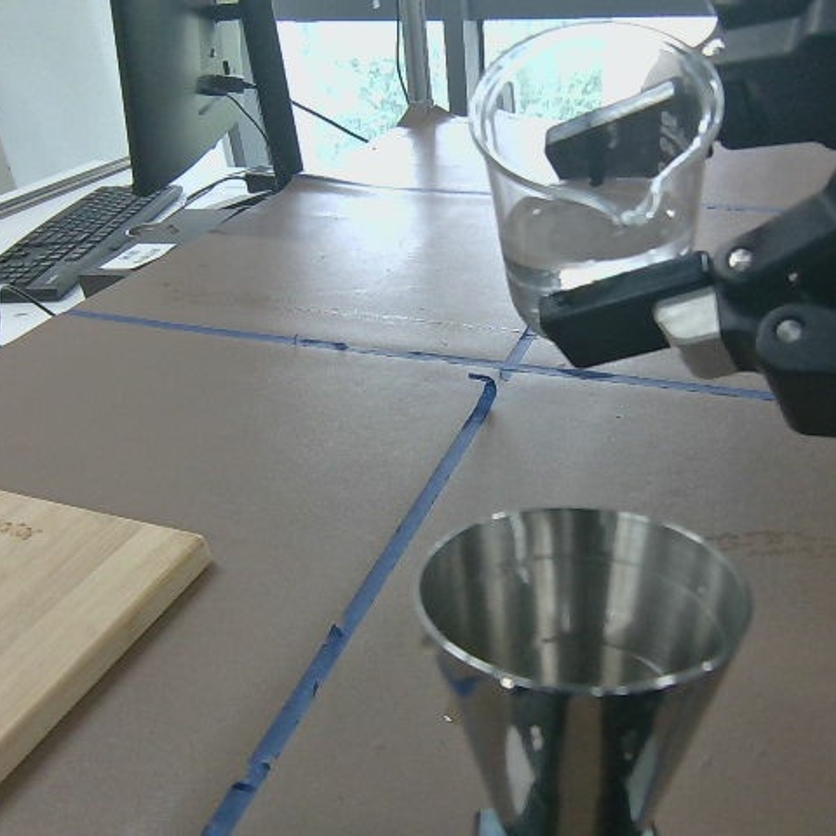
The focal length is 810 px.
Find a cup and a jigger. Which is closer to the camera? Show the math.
Cup: pixel (593, 175), depth ~ 17.3 cm
Jigger: pixel (586, 645), depth ~ 20.4 cm
Compare the depths: 17.3 < 20.4
Answer: cup
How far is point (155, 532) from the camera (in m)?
0.41
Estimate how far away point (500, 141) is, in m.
0.17
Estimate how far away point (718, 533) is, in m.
0.42
